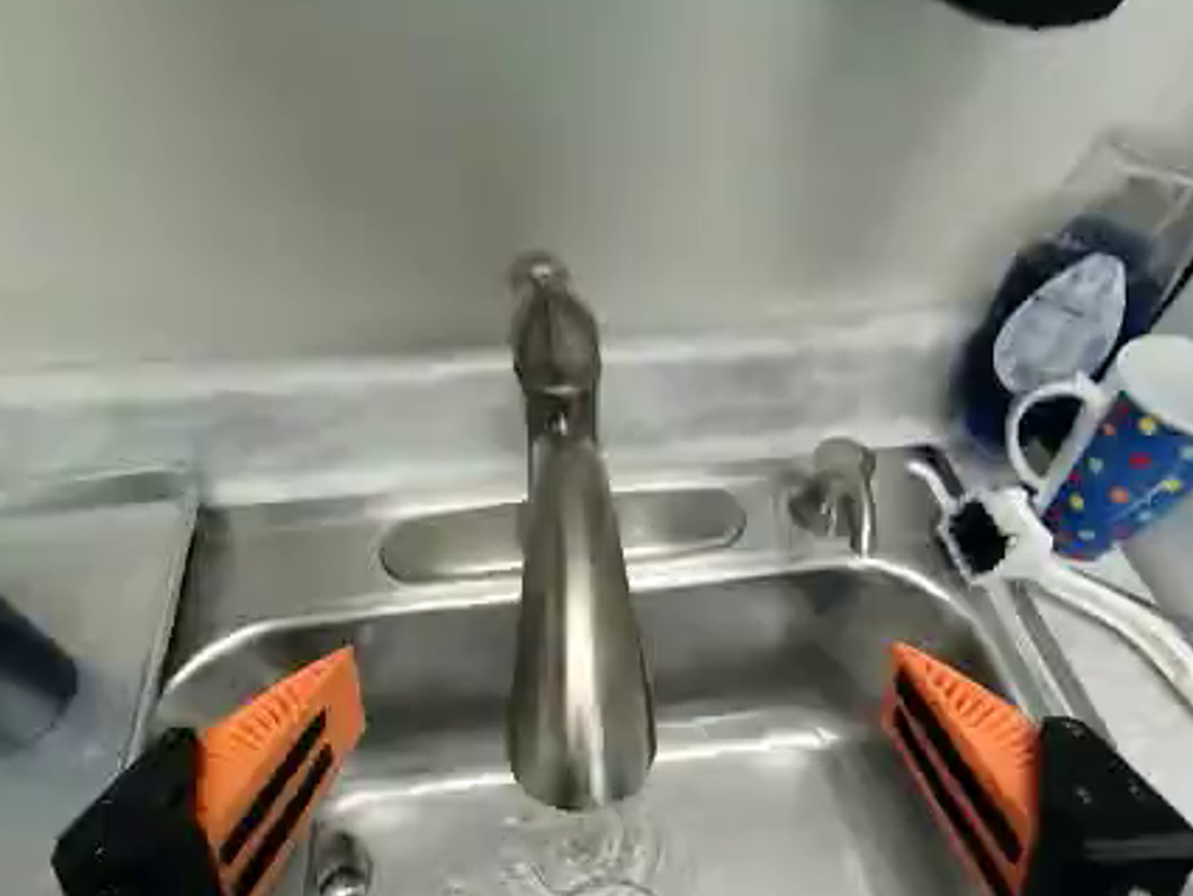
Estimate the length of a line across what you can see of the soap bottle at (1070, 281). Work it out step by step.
Real span ≈ 8.9 cm
Endpoints: (1024, 250), (1142, 330)
Apparent span = √((1142 - 1024)² + (330 - 250)²) = 143 px
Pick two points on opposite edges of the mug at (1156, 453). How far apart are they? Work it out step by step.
Real span ≈ 9.3 cm
Endpoints: (1112, 370), (1181, 499)
Apparent span = √((1181 - 1112)² + (499 - 370)²) = 146 px
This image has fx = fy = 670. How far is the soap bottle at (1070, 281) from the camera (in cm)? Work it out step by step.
Distance from the camera = focal length × real span / apparent span = 670 × 8.9 / 143 = 41.7 cm
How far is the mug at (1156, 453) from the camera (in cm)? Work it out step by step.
Distance from the camera = focal length × real span / apparent span = 670 × 9.3 / 146 = 42.7 cm
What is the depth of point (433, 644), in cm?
48.4
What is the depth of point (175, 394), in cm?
44.4
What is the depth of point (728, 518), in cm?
49.9
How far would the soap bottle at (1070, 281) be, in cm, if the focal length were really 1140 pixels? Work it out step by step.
Distance from the camera = focal length × real span / apparent span = 1140 × 8.9 / 143 = 71.0 cm
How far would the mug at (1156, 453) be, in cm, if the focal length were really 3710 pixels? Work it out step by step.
Distance from the camera = focal length × real span / apparent span = 3710 × 9.3 / 146 = 236.3 cm
